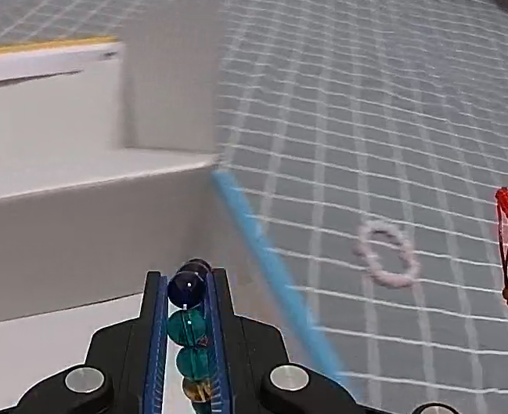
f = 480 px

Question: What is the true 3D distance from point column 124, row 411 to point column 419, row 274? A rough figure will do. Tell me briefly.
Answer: Somewhere around 40 cm.

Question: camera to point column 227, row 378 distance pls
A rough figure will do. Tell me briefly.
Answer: 8 cm from the camera.

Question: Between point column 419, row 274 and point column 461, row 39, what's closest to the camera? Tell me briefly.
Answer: Pretty sure it's point column 419, row 274.

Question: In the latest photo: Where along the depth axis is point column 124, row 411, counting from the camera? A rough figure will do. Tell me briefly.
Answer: Somewhere near 7 cm.

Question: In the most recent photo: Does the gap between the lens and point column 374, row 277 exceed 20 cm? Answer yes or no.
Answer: yes

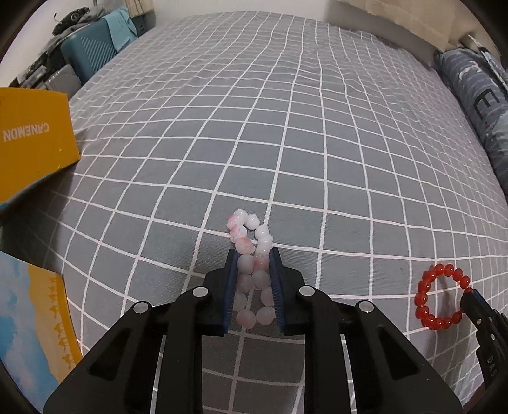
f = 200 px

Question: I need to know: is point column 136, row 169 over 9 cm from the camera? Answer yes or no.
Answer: yes

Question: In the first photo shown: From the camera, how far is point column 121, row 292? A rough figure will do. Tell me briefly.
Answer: Looks like 34 cm.

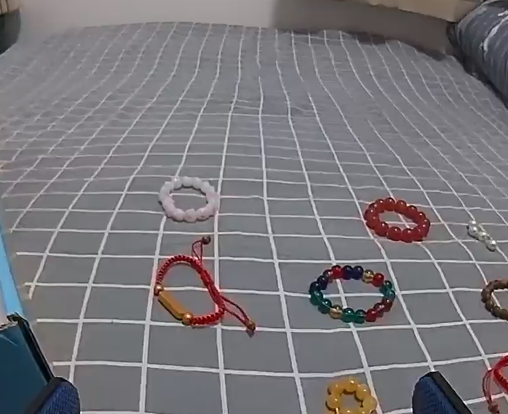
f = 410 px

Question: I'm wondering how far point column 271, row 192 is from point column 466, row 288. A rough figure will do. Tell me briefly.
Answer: 23 cm

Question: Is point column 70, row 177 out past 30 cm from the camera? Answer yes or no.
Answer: yes

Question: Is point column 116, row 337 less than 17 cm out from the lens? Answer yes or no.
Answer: no

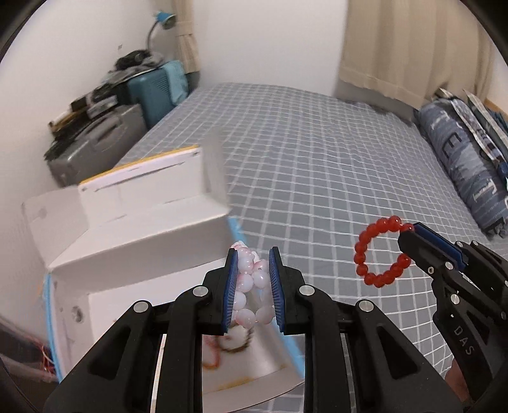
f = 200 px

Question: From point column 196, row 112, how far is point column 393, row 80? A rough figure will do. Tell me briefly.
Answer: Estimated: 105 cm.

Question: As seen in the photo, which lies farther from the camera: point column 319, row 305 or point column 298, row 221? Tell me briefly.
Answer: Point column 298, row 221 sits farther back.

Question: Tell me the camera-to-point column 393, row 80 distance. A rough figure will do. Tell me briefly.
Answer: The camera is 66 cm from point column 393, row 80.

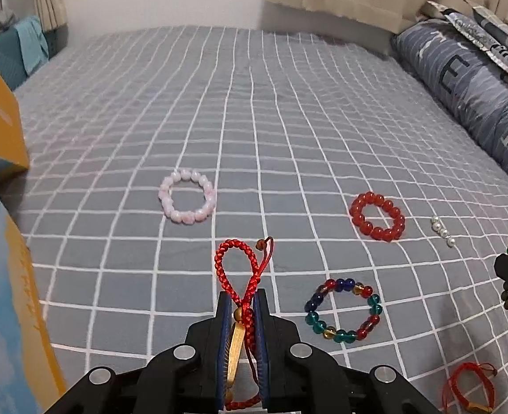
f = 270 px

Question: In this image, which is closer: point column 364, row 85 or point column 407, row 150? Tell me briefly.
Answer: Point column 407, row 150 is closer to the camera.

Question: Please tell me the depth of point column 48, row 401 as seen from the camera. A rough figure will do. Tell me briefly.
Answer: 10 cm or so.

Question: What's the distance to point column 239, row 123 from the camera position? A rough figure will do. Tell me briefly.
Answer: It's about 44 cm away.

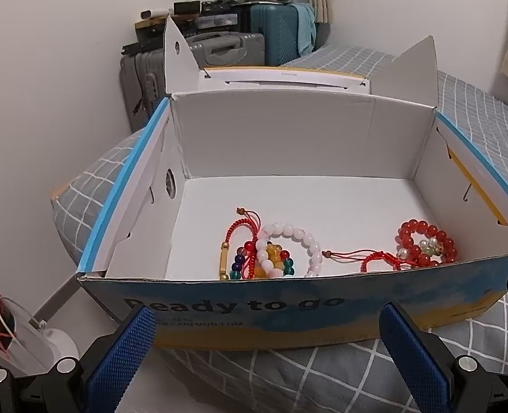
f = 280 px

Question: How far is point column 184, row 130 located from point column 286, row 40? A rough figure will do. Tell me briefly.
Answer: 87 cm or so.

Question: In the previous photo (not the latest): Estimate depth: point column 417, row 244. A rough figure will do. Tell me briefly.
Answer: Looks like 27 cm.

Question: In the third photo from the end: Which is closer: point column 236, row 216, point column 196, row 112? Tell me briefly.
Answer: Point column 236, row 216 is nearer.

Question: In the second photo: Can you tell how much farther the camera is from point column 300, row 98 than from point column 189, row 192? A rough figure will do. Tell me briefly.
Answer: By about 9 cm.

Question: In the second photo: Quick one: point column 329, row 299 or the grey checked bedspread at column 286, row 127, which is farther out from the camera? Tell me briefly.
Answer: The grey checked bedspread at column 286, row 127, it's more distant.

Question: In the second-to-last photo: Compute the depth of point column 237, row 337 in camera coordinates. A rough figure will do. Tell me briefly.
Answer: Estimated at 11 cm.

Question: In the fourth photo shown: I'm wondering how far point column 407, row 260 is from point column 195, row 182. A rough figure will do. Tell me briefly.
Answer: The distance is about 44 cm.

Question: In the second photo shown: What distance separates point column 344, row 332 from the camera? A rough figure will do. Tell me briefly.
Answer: Maybe 6 cm.

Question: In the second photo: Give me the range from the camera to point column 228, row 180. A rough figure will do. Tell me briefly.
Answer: It's roughly 18 cm from the lens.

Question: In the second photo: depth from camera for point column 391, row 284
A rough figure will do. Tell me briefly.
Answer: Depth: 13 cm.

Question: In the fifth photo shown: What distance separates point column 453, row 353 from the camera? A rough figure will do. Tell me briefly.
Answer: 18 cm from the camera.

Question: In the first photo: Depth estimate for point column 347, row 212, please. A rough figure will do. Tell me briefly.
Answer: It's 48 cm away.

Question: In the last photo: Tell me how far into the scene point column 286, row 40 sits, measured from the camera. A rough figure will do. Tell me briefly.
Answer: Point column 286, row 40 sits about 95 cm away.

